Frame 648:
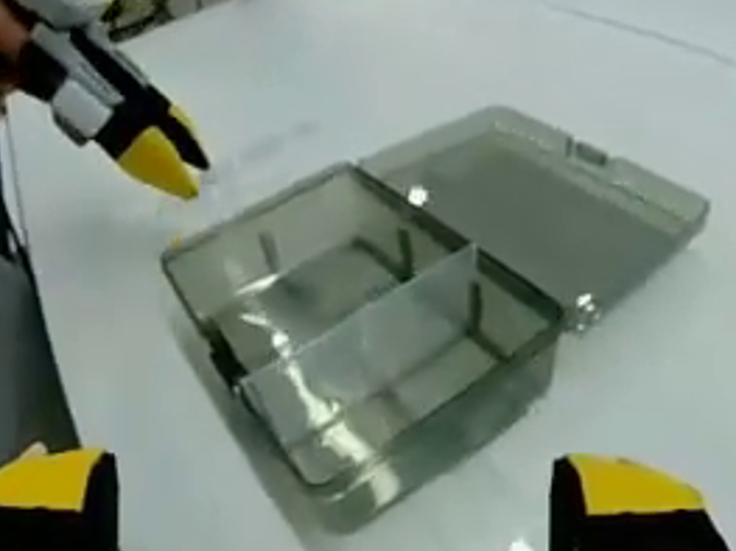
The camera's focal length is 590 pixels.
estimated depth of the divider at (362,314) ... 22.5 centimeters
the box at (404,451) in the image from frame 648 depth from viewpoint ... 19.5 centimeters
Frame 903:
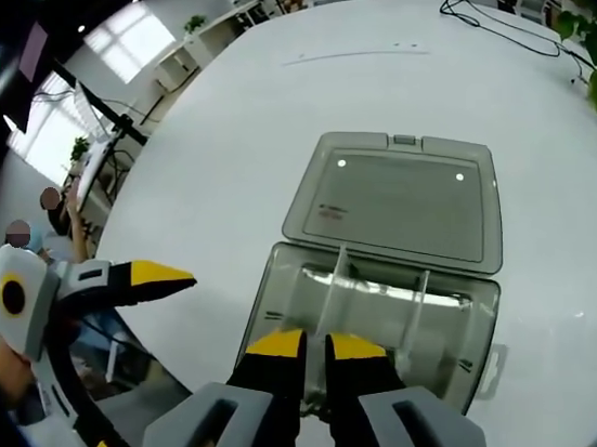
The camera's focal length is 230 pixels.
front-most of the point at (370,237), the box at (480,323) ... the box at (480,323)
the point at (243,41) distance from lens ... 66.2 centimeters
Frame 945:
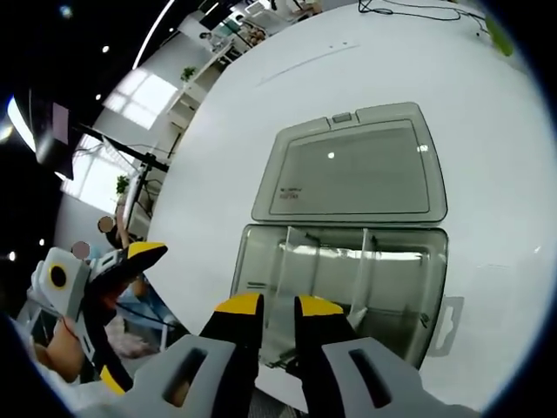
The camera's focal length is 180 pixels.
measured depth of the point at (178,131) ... 407.9 centimeters
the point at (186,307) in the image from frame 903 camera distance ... 23.8 centimeters
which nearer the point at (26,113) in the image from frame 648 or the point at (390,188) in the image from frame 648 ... the point at (390,188) in the image from frame 648
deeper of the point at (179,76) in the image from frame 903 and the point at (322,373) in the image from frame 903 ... the point at (179,76) in the image from frame 903
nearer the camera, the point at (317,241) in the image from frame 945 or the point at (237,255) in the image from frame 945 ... the point at (317,241) in the image from frame 945
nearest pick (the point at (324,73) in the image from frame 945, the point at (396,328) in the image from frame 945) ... the point at (396,328) in the image from frame 945
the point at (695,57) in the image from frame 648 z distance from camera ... 44.5 centimeters
